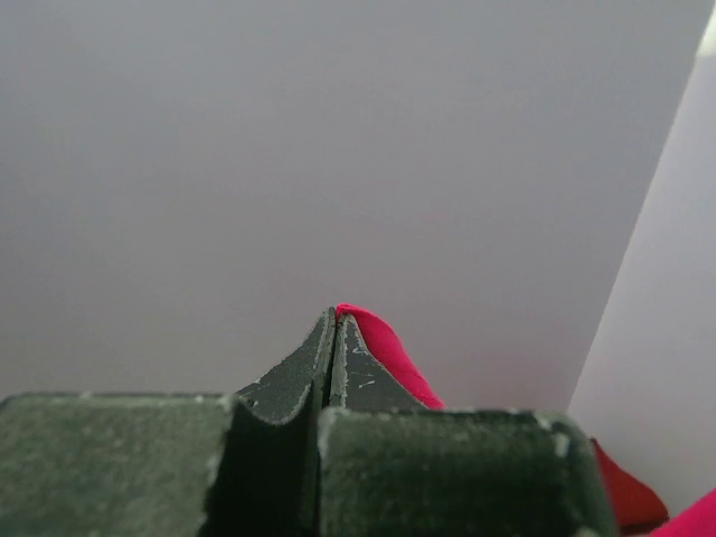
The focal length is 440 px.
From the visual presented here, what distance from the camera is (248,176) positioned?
2.052ft

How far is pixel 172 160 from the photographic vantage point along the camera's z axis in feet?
1.922

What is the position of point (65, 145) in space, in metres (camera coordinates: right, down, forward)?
(-0.364, -0.157, 0.541)

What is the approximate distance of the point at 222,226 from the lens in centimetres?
63.7

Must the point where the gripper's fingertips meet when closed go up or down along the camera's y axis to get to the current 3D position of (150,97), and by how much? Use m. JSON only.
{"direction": "up", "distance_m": 0.238}

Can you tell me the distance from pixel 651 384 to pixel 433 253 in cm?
54.0

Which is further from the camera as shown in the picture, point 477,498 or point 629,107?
point 629,107

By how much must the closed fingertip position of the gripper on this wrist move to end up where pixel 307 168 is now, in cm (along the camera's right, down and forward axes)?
(-6.7, -17.0, 50.0)

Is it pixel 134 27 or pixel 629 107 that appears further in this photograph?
pixel 629 107

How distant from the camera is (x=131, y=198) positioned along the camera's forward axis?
585 millimetres

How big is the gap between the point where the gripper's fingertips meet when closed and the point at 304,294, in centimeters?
57.6

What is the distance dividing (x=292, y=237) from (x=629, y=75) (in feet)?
2.195

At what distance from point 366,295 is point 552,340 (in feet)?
1.550

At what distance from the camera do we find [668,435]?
84.7 cm

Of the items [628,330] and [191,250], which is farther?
[628,330]

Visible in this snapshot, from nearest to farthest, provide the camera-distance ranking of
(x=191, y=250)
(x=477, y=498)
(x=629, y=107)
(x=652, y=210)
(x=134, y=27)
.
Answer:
(x=477, y=498) → (x=134, y=27) → (x=191, y=250) → (x=629, y=107) → (x=652, y=210)

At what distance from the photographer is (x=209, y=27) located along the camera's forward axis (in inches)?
21.47

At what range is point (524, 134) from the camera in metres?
0.751

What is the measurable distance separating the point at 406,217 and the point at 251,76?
31.9cm

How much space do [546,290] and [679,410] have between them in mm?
329

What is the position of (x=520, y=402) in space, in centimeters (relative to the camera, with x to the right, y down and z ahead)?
(37.8, 30.1, 100.2)

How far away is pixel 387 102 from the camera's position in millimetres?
654

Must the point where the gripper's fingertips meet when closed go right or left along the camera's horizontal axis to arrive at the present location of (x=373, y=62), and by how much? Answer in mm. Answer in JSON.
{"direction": "right", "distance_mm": 30}

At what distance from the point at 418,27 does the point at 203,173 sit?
374mm

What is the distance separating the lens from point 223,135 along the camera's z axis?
595mm

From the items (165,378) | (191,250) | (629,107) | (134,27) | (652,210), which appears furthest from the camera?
(652,210)

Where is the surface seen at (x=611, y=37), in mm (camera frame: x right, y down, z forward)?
(435, -399, 739)
